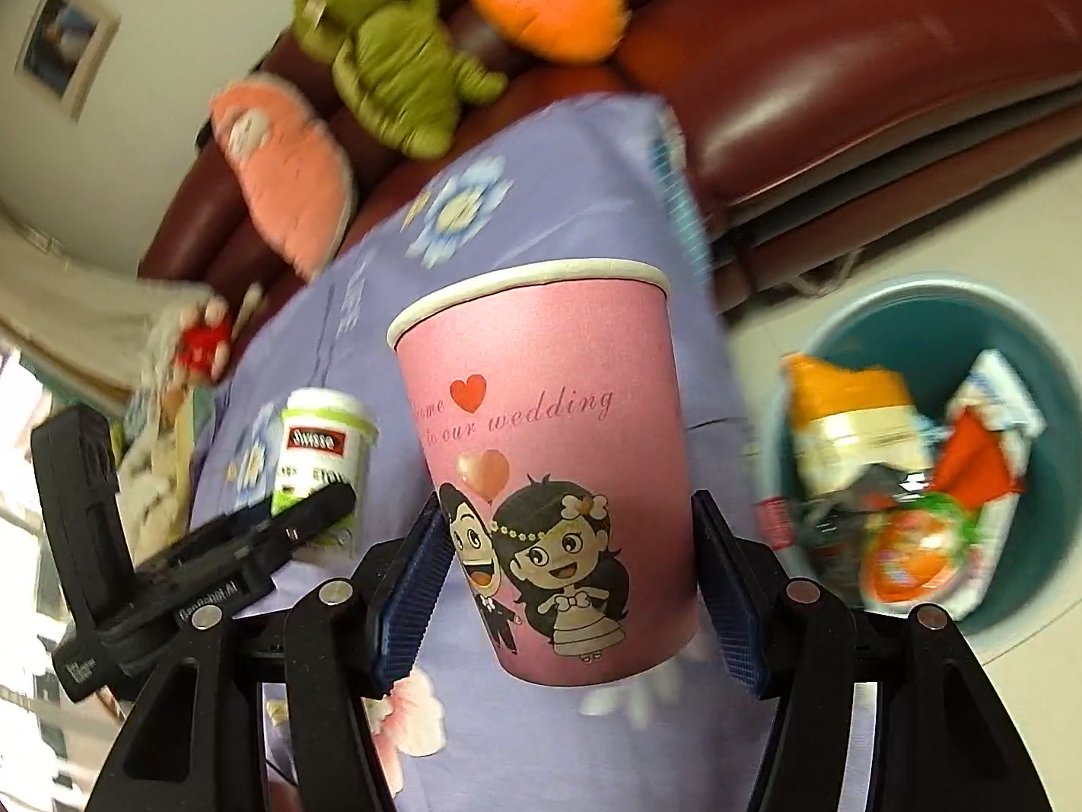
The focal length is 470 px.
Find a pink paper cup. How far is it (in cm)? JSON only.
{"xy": [541, 383], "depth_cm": 8.2}
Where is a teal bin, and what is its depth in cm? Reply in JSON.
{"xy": [918, 328], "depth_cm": 25.7}
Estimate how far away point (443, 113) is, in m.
0.70
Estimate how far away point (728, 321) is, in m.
0.80
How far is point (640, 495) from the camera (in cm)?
8.6
